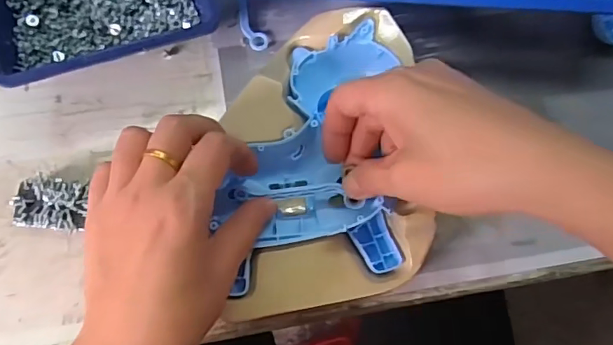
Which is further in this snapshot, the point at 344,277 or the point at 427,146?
the point at 344,277

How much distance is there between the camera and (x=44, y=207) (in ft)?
1.025

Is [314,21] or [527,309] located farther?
[527,309]

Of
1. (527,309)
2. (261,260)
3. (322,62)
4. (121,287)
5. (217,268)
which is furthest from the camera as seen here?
(527,309)

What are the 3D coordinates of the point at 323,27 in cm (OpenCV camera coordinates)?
(1.1, -9.9, 33.2)

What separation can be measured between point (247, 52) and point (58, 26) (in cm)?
12.7

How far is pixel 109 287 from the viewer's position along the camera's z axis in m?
0.227

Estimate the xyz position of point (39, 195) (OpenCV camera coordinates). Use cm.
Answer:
(-17.2, 1.5, 31.3)

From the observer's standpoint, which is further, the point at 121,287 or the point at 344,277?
the point at 344,277

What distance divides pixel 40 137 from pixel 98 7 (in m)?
0.098

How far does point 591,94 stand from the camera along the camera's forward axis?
36.6 centimetres

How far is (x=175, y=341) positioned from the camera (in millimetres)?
223

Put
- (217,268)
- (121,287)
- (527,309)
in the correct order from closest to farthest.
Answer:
(121,287), (217,268), (527,309)

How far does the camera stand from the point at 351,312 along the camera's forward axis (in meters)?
0.329

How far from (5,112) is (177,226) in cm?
19.9

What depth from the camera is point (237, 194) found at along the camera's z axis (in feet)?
0.981

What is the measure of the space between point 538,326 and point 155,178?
1091 millimetres

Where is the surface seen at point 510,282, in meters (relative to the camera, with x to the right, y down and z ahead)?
(0.142, 0.076, 0.338)

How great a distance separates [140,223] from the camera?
0.745 ft

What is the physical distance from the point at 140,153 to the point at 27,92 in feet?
0.507

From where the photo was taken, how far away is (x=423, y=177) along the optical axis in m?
0.229

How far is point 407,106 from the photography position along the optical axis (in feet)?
0.753

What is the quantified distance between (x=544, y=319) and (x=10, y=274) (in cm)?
108.2
